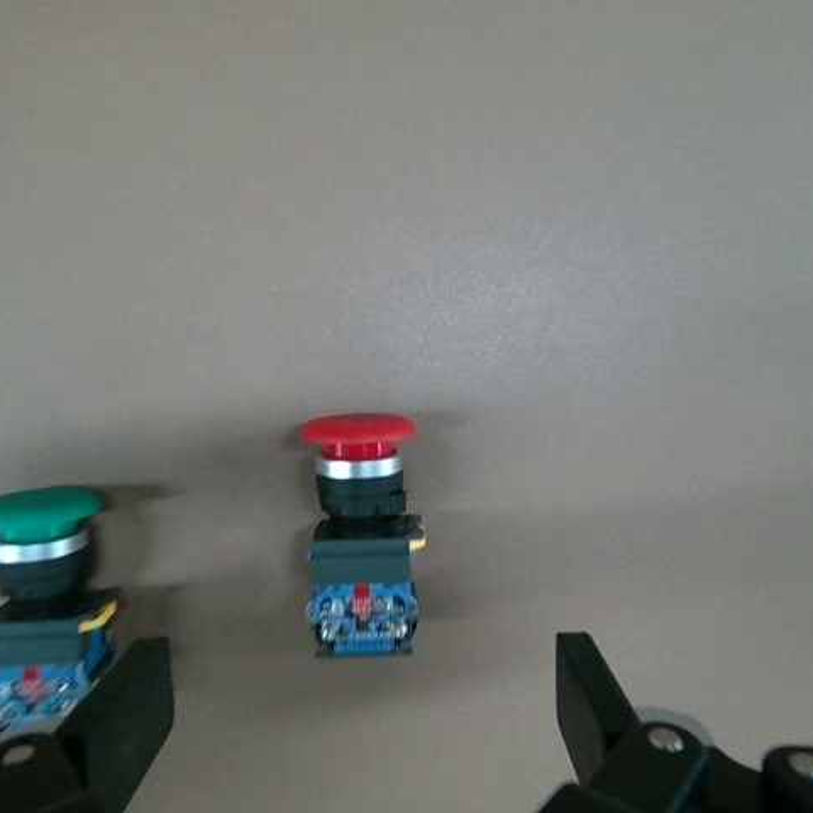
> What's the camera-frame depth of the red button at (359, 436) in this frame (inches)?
The camera is 8.6 in from the red button at (359, 436).
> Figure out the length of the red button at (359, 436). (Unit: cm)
3.6 cm, roughly.
